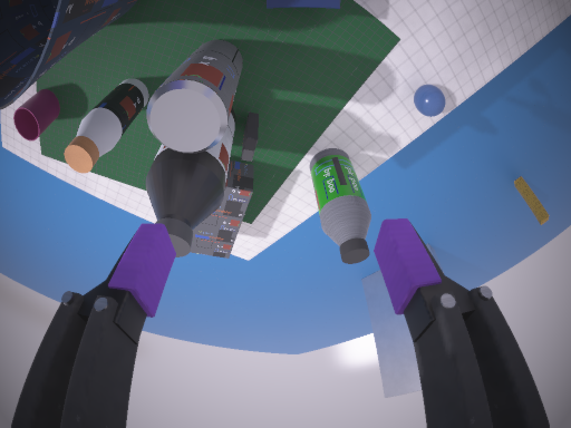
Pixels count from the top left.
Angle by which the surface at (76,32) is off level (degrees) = 83
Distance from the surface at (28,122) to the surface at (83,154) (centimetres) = 20
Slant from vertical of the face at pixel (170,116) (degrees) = 90
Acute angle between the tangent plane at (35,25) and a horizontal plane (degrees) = 82
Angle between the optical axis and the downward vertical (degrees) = 50
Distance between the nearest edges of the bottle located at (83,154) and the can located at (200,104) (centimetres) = 6
